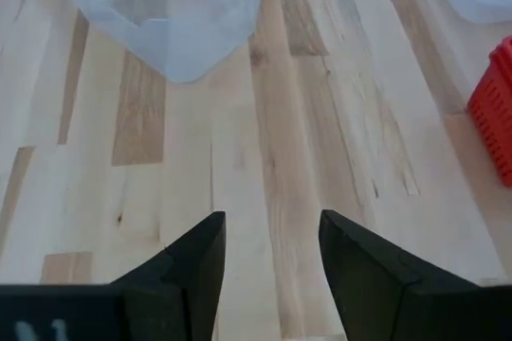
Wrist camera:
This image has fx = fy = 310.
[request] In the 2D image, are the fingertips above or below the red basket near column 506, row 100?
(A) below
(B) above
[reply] (A)
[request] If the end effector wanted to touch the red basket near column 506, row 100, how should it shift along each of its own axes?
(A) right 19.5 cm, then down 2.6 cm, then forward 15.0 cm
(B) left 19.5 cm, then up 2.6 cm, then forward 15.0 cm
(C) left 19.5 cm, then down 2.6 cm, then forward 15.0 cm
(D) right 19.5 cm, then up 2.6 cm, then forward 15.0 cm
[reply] (D)
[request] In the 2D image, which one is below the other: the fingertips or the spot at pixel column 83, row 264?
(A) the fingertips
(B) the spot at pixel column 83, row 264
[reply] (B)
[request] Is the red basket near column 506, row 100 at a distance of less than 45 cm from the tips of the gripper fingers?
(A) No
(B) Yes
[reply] (B)
